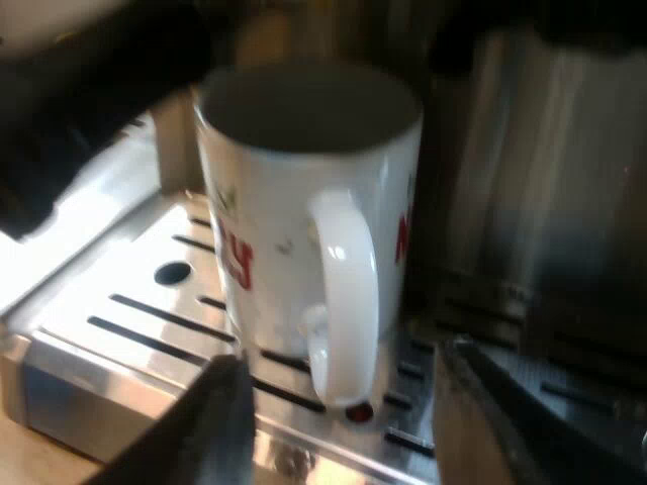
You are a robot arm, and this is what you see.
Question: Is the camera closer to the surface at column 626, row 400 than to the surface at column 140, row 238?
Answer: yep

Question: Depth reading at the surface at column 448, row 303, in millimeters?
Answer: 295mm

Question: Which sits further from the lens, the surface at column 494, row 303 or the surface at column 228, row 189?
Answer: the surface at column 494, row 303

Question: Which object has the greater depth, the surface at column 325, row 470 or the surface at column 419, row 195?
Answer: the surface at column 419, row 195

